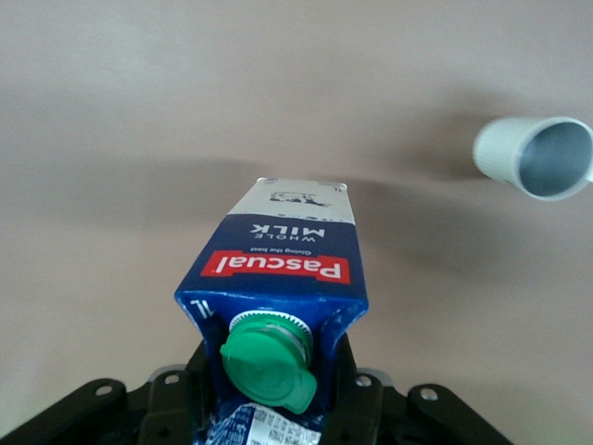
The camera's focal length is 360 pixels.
Sweeping a sheet leftward across the whole view, which ends up covered last: the cup or the green cap at (266, 351)? The green cap
If the two were slid sideways, each keeping its distance from the camera, until they overlapped in the picture, which of the green cap at (266, 351) or the cup would be partly hidden? The cup
Scanning the image like a line of English text, which would you come to first, the green cap at (266, 351) or the cup? The green cap
Applying a synthetic depth-of-field filter focused right near the lens, which would lose more detail, the green cap at (266, 351) or the cup? The cup
